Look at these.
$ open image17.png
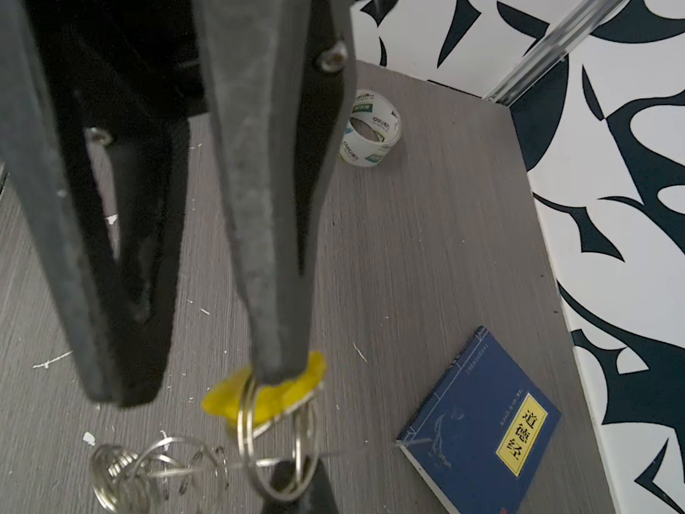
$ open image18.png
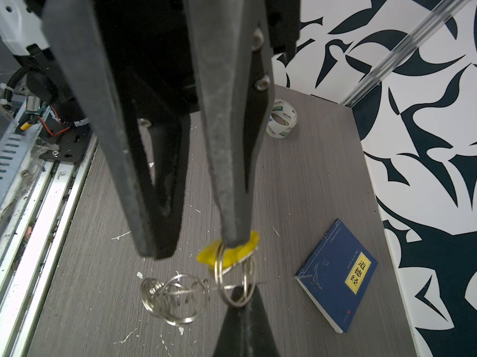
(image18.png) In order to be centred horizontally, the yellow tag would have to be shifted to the left.
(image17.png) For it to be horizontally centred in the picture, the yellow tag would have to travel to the left.
